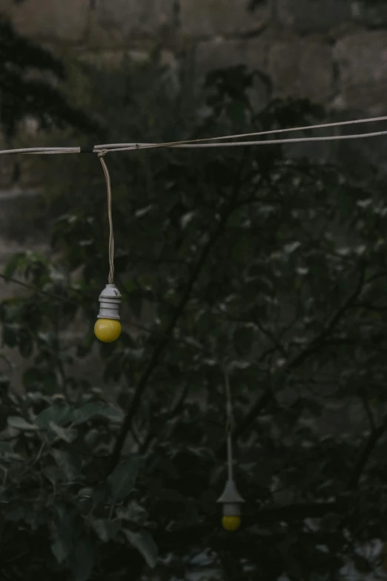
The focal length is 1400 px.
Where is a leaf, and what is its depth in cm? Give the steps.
Location: (63, 534)
Edges: (60, 563), (61, 507)
Size in pixels = sqrt((61 - 60)**2 + (563 - 507)**2) = 56 px
Real size ~ 10.0 cm
Depth = focal length * real size / size in pixels = 1400 * 10.0 / 56 = 250.0 cm
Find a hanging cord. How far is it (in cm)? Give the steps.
Location: (110, 215)
Edges: (104, 150), (113, 282)
Size in pixels = sqrt((113 - 104)**2 + (282 - 150)**2) = 132 px
Real size ~ 21.5 cm
Depth = focal length * real size / size in pixels = 1400 * 21.5 / 132 = 228.0 cm
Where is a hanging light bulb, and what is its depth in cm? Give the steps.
Location: (110, 291)
Edges: (104, 151), (109, 341)
Size in pixels = sqrt((109 - 104)**2 + (341 - 151)**2) = 190 px
Real size ~ 31.8 cm
Depth = focal length * real size / size in pixels = 1400 * 31.8 / 190 = 234.3 cm
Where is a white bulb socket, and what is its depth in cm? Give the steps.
Location: (110, 303)
Edges: (108, 318), (111, 284)
Size in pixels = sqrt((111 - 108)**2 + (318 - 284)**2) = 34 px
Real size ~ 5.7 cm
Depth = focal length * real size / size in pixels = 1400 * 5.7 / 34 = 234.7 cm
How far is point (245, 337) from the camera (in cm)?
347.7
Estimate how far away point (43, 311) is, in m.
3.456
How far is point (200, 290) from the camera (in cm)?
361.9
